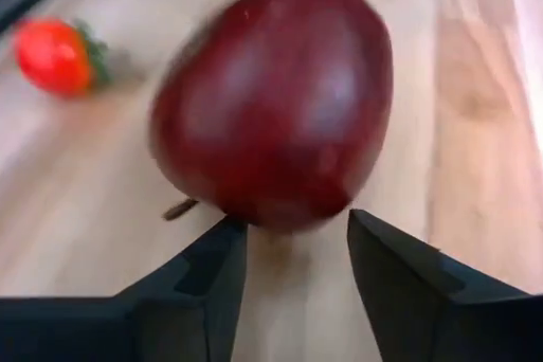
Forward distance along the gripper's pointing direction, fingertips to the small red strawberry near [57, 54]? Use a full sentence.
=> The along-axis distance from the fingertips to the small red strawberry near [57, 54] works out to 5.6 cm.
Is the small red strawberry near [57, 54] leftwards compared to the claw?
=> Yes
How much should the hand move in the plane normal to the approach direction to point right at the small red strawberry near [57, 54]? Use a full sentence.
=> To center the small red strawberry near [57, 54] on the tool axis, the gripper moves 10.2 cm to the left and 5.1 cm up.
